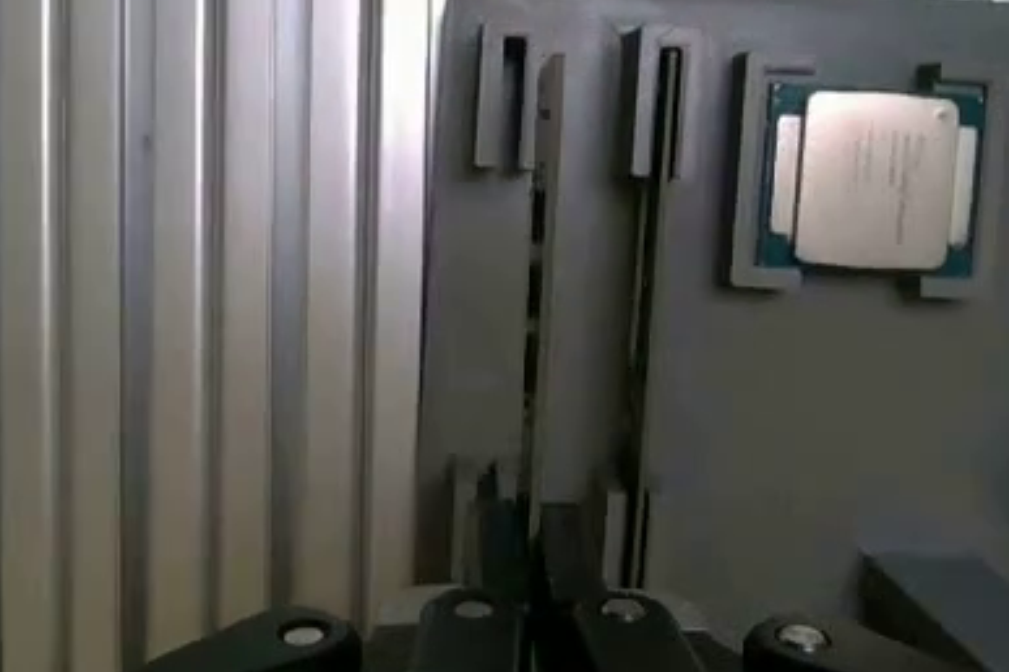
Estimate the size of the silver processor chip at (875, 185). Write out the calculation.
Physical span ≈ 4.1 cm
Edges: (870, 266), (881, 95)
Span in pixels = √((881 - 870)² + (266 - 95)²) = 171 px
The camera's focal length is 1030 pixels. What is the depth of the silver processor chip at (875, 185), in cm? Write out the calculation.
Distance = focal length · physical span / span in pixels = 1030 · 4.1 / 171 = 24.7 cm
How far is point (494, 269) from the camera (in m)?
0.26
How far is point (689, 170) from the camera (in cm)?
25.7
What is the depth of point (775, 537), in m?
0.26
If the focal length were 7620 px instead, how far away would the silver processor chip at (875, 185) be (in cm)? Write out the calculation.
Distance = focal length · physical span / span in pixels = 7620 · 4.1 / 171 = 182.7 cm
